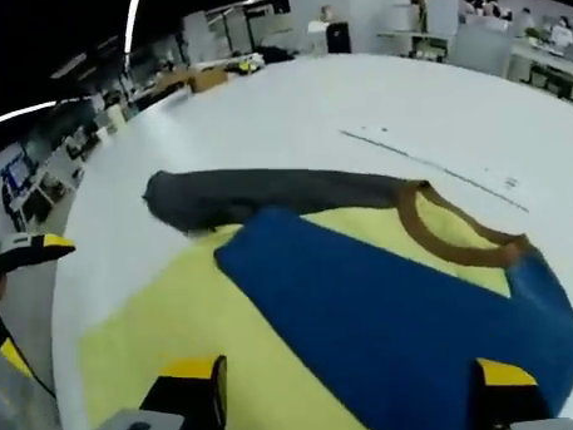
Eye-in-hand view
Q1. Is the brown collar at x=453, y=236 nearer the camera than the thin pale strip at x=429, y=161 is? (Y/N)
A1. Y

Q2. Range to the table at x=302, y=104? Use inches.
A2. It's roughly 21.6 in from the lens.

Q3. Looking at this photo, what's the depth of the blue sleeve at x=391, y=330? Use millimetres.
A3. Depth: 154 mm.

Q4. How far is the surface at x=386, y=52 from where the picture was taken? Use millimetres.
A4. The depth is 2172 mm.

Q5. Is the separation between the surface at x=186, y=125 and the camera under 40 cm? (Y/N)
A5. N

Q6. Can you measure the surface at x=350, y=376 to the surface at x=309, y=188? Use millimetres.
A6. 204 mm

